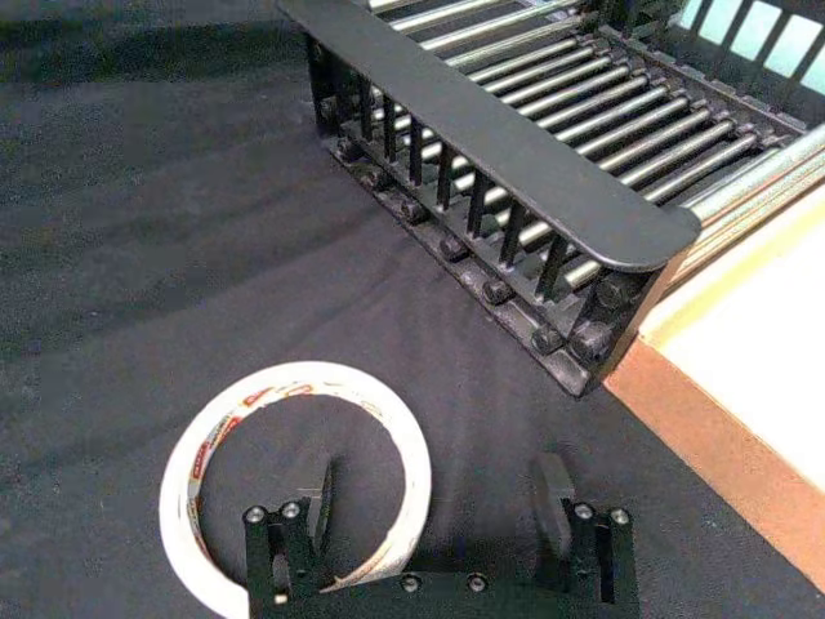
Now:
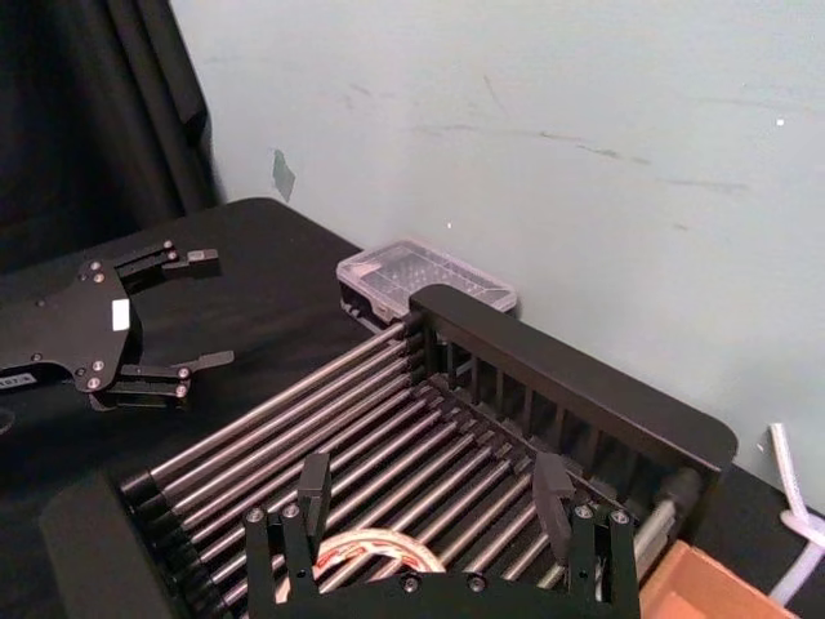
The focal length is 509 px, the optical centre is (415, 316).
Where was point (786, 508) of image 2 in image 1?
out of view
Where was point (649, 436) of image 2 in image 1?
out of view
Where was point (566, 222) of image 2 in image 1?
out of view
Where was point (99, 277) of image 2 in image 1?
out of view
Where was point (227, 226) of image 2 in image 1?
out of view
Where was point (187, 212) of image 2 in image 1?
out of view
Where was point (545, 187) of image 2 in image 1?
out of view
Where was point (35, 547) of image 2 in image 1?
[207, 113]
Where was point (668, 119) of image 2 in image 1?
out of view
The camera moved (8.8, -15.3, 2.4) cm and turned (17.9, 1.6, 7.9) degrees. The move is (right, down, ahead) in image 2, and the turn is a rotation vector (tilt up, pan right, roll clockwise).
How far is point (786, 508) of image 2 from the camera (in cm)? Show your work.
Match in image 1: out of view, so can't triangulate
Estimated depth ≈ 29.9 cm
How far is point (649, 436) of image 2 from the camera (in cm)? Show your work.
Match in image 1: out of view, so can't triangulate
Estimated depth ≈ 24.5 cm
